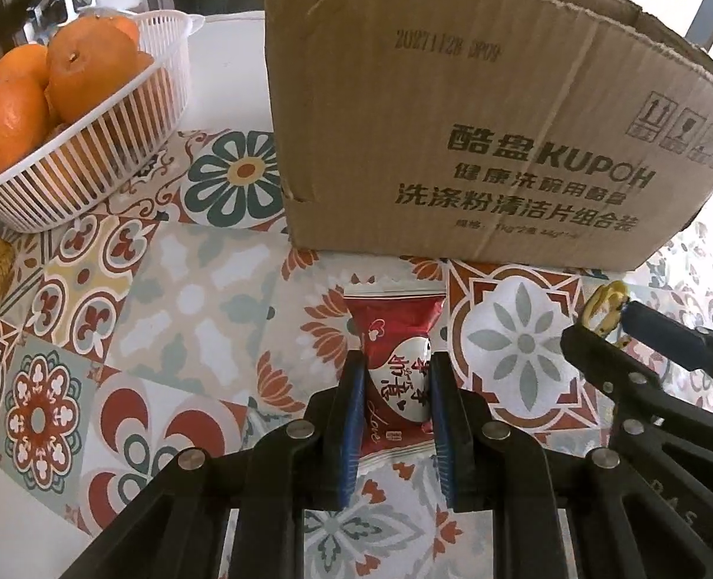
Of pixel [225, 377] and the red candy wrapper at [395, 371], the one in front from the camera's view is the red candy wrapper at [395, 371].
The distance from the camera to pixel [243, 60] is 31.7 centimetres.
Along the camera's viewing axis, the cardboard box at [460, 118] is 11.4 centimetres out.
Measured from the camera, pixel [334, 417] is 8.7 centimetres away.
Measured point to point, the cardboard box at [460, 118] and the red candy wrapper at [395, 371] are 8.9 centimetres apart.
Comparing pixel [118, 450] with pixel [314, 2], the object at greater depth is pixel [118, 450].
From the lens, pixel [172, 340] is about 17.6 centimetres away.
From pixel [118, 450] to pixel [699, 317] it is 39.8 centimetres.
